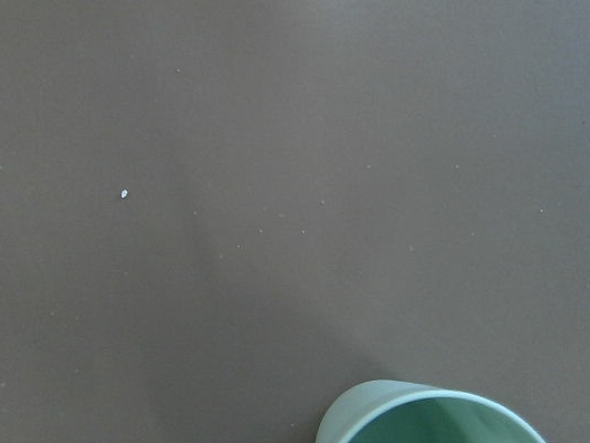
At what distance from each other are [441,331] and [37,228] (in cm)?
18.4

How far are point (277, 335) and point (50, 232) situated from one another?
0.360ft

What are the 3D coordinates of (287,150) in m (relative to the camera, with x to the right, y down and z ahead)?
(-0.004, -0.033, 0.238)

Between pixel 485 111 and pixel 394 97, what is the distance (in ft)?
0.144

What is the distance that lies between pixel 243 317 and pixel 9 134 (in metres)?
0.135

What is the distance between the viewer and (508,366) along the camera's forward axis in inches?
9.05

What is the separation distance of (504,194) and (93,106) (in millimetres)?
194

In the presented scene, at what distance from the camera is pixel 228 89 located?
0.791 feet

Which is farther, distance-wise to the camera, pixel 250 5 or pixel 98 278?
pixel 250 5

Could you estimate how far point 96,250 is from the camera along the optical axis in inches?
8.98

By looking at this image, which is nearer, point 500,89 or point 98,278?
point 98,278

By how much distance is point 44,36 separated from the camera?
0.789 ft

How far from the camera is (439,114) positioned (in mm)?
244

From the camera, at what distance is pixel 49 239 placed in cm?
22.8

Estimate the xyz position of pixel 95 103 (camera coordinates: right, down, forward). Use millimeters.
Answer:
(-92, -54, 237)

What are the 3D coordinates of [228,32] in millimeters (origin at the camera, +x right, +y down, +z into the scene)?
(-32, -90, 245)

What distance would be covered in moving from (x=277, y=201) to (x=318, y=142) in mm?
34

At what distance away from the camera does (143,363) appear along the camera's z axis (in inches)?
8.77

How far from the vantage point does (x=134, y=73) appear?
240mm

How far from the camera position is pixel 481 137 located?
0.799 feet
